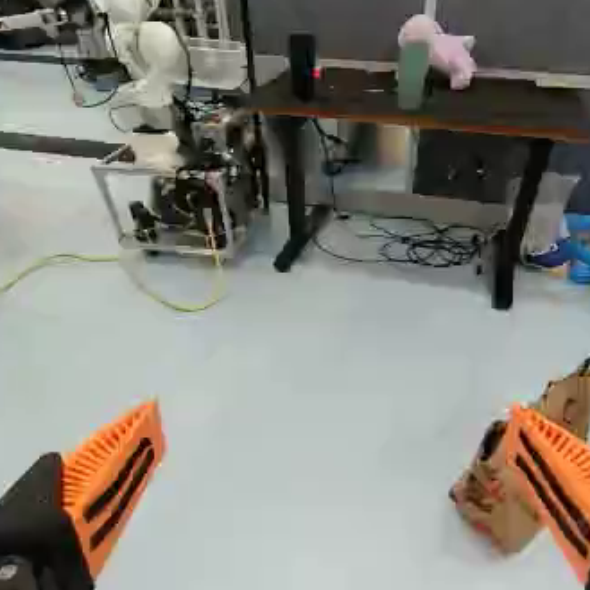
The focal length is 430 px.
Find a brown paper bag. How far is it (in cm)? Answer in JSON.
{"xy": [488, 504], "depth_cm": 89.5}
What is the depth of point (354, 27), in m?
1.691
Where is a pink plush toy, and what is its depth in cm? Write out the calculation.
Pixel: (452, 58)
Opposite edges: (408, 18), (473, 72)
Apparent size = √((473 - 408)² + (72 - 18)²) = 85 px
Physical size ≈ 28.3 cm
Distance = focal length · physical size / apparent size = 430 · 28.3 / 85 = 143.2 cm
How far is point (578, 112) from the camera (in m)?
1.297
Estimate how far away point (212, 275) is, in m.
1.760
